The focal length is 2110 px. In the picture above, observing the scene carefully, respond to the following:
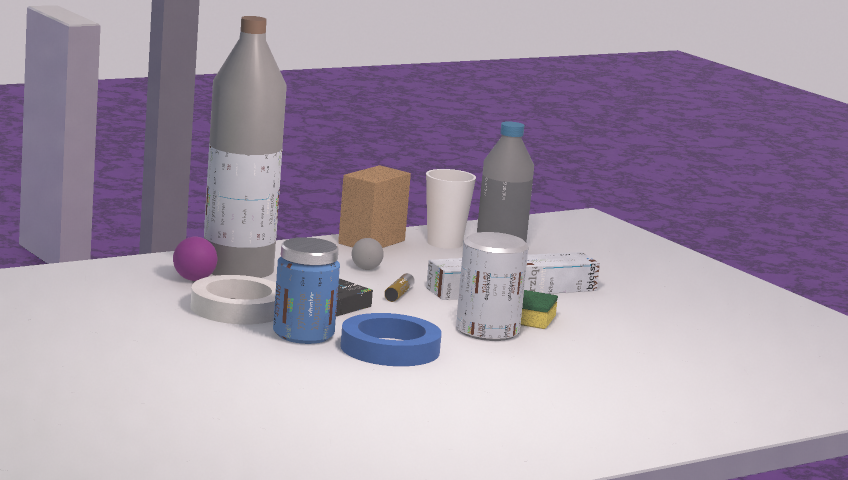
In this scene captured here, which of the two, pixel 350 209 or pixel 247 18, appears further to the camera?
pixel 350 209

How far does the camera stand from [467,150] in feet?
22.366

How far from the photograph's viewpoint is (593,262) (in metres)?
2.618

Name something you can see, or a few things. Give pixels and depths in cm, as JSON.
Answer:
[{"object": "can", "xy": [491, 286], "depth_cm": 238.7}, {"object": "ball", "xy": [195, 258], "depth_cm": 250.0}]

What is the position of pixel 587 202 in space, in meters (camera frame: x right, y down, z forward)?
(0.488, -0.112, 6.314)

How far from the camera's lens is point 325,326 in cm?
234.3

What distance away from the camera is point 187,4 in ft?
15.369

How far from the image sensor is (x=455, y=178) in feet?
9.119

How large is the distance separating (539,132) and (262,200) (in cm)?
466.9

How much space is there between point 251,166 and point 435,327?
0.323 m

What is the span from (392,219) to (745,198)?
12.895 feet

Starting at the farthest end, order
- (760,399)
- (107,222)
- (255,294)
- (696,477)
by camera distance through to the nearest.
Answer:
(107,222), (255,294), (760,399), (696,477)

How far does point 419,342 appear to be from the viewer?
2308mm

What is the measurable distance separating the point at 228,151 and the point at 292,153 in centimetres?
407.8

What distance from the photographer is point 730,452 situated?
213.7cm

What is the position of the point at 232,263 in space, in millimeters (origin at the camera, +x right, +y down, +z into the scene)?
(-231, 28, 2546)

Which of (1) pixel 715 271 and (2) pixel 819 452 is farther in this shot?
(1) pixel 715 271

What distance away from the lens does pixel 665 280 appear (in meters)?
2.700
